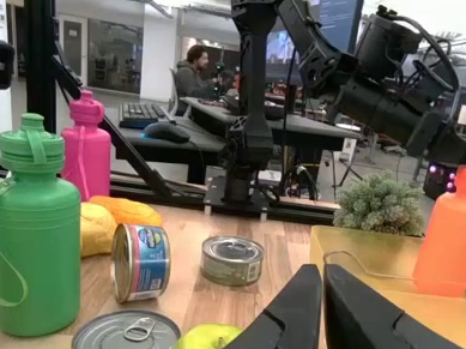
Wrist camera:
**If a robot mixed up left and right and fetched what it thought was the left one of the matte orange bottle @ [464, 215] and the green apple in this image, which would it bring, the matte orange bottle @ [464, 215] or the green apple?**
The matte orange bottle

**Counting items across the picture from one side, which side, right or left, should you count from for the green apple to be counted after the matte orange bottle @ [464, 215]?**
Right

